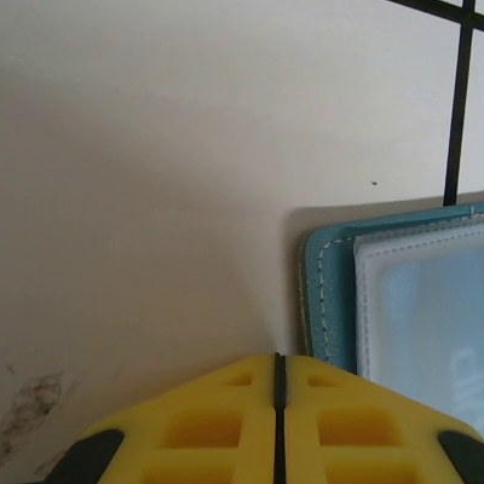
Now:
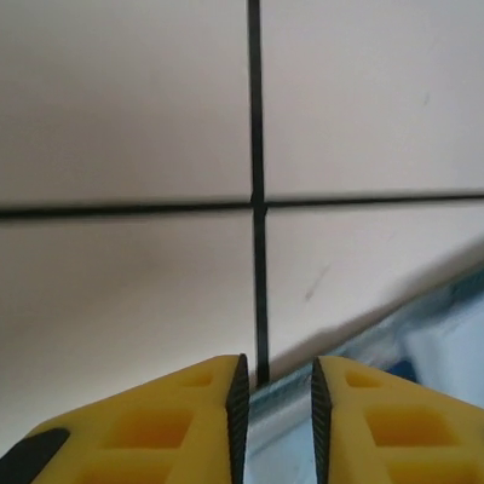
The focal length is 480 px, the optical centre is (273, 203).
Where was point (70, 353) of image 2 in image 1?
[266, 121]
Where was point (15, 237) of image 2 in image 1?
out of view
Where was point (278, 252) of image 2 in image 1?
[480, 77]
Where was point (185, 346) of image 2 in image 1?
[379, 153]
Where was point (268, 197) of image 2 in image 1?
[477, 12]
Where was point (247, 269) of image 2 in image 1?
[449, 85]
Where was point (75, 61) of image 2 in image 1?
out of view
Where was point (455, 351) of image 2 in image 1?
out of view
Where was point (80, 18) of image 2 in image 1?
out of view
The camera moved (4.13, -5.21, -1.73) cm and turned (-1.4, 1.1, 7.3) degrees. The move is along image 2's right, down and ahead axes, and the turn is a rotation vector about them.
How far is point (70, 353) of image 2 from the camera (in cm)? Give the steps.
Same point in image 1: (266, 121)
Lens distortion: small
Without the rotation = (266, 121) rotated by (1.4, -1.1, -7.3) degrees = (246, 111)
Shift in y = 111 - 353 = -242 px
Pixels from centre = 111 - 203 = -92 px
Depth = (focal length * move down - pixels from centre * move ahead) / shift = (480 * (-5.21) - (-92) * (-1.73)) / (-242) = (-2500.8 - 159.16) / (-242) = -2659.96 / (-242) = 11.0 cm
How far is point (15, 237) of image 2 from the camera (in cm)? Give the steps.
Same point in image 1: out of view, so can't triangulate
Depth: about 10.4 cm
